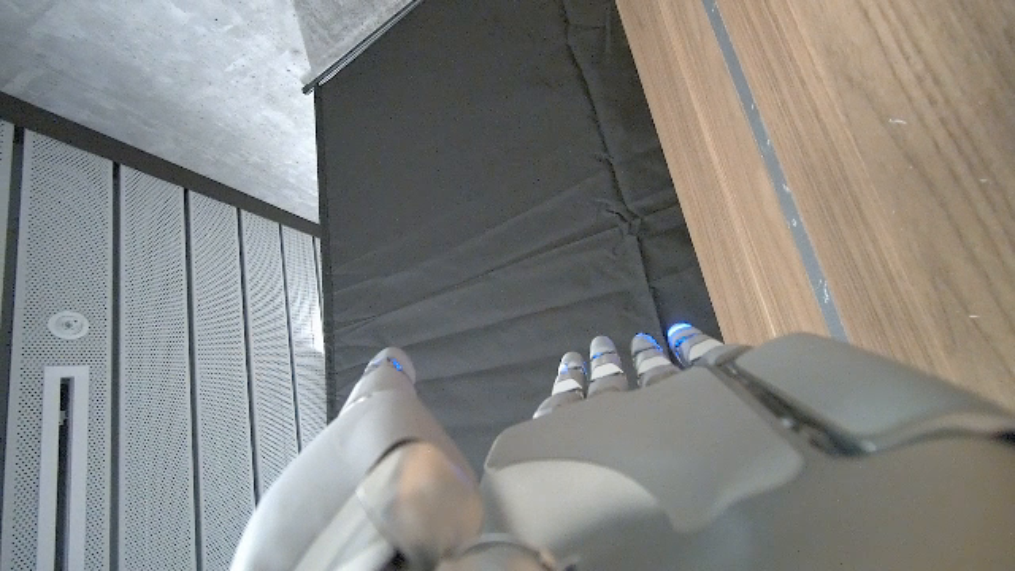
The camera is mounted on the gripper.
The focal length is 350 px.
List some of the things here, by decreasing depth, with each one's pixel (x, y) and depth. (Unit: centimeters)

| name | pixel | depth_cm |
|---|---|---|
| black fabric curtain | [498, 199] | 75.6 |
| brown wooden panel | [755, 279] | 33.7 |

